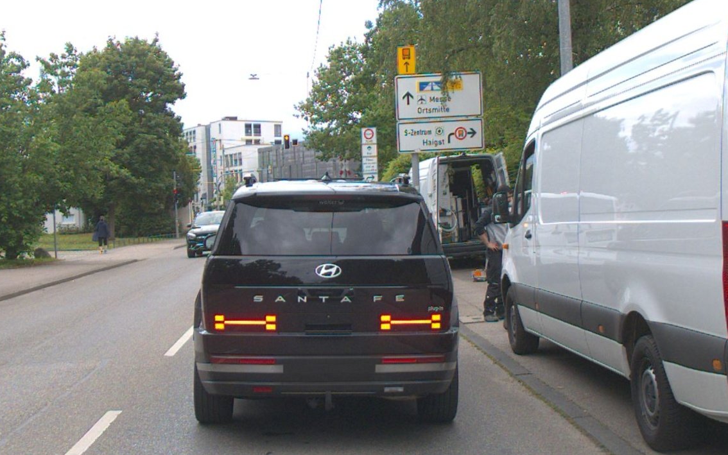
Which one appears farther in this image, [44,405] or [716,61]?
[44,405]

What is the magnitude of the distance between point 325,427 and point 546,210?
375 centimetres

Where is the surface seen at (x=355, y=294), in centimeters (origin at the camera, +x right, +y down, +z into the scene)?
(-6, 41, 667)

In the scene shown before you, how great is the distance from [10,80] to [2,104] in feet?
5.81

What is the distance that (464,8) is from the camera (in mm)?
23345

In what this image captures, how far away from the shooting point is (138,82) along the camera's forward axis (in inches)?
2318

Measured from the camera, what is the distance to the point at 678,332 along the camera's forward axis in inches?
240

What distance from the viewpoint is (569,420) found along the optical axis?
7649mm

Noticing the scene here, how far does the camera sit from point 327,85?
63.6 m

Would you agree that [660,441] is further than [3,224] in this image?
No

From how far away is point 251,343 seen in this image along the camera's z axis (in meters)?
6.69

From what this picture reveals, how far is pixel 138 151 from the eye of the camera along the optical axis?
193 ft

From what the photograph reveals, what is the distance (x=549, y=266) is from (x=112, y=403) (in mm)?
3921

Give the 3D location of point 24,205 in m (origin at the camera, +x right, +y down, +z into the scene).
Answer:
(-10.89, -0.66, 32.98)

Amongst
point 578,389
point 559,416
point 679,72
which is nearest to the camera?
point 679,72

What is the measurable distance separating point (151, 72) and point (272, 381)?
54.9m

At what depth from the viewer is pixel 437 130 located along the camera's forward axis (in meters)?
24.1

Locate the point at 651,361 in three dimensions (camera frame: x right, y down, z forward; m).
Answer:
(1.85, 0.82, 6.74)

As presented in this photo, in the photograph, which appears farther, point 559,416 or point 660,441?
point 559,416

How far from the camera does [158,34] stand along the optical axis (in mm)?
62170

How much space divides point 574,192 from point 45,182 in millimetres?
33087

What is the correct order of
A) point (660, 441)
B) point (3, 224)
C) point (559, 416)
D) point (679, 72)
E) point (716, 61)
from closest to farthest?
point (716, 61) → point (679, 72) → point (660, 441) → point (559, 416) → point (3, 224)

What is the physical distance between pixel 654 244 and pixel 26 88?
30727 mm
